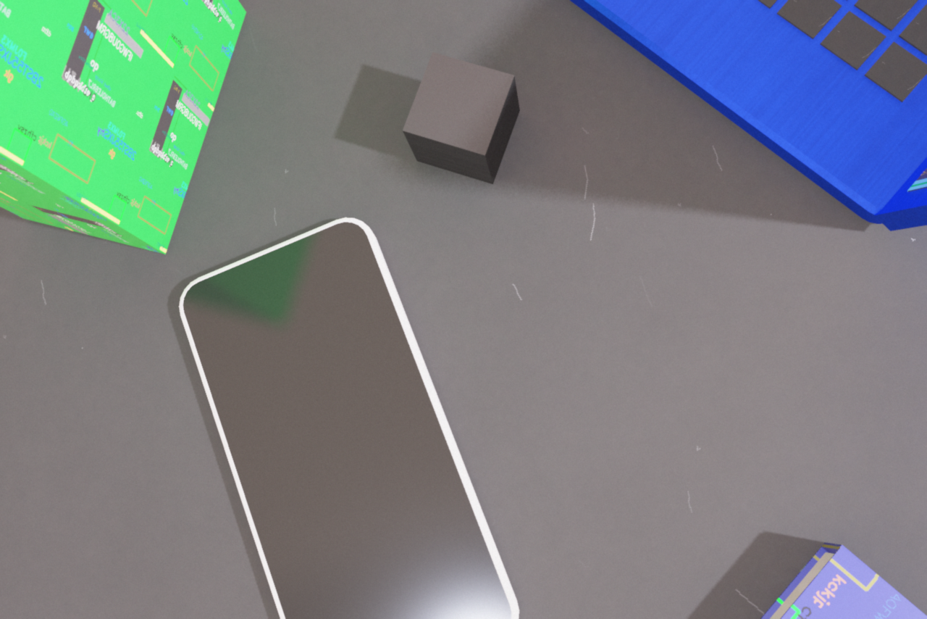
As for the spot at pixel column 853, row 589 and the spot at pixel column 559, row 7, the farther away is the spot at pixel column 559, row 7.
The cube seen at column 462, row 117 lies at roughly 34 cm from the camera.
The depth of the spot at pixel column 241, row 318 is 35 cm.
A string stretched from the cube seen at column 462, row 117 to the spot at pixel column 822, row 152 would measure 13 cm.
